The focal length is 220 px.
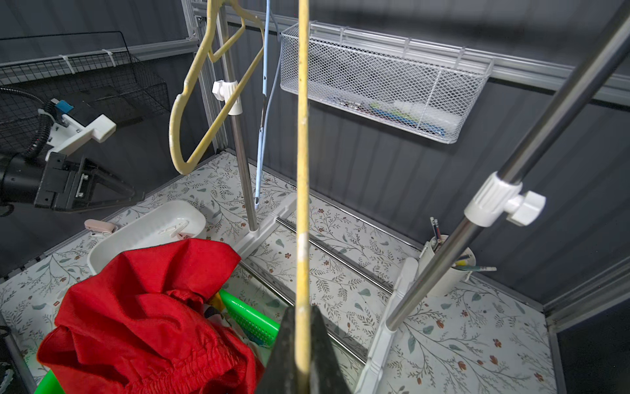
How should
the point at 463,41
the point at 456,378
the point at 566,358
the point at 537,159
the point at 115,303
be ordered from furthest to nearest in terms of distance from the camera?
the point at 566,358 → the point at 456,378 → the point at 463,41 → the point at 115,303 → the point at 537,159

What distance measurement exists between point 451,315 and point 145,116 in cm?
90.7

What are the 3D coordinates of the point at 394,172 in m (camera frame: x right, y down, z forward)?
(0.247, -0.054, 0.613)

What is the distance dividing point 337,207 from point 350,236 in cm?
12.6

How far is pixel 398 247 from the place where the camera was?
2.124 ft

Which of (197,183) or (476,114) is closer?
(476,114)

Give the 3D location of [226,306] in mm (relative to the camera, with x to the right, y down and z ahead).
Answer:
(-152, 201, 423)

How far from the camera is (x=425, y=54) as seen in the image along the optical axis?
426 millimetres

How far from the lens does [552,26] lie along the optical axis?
0.338m

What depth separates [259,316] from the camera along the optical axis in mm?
404

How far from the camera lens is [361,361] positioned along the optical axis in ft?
1.358

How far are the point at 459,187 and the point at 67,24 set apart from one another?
98.8cm

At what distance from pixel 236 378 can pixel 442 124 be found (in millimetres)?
514

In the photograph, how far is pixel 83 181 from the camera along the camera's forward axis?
268 millimetres

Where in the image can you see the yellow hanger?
(302, 171)

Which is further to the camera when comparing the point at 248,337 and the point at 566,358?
the point at 566,358

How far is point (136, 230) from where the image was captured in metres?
0.583

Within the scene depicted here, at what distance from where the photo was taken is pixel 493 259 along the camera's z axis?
1.887 feet
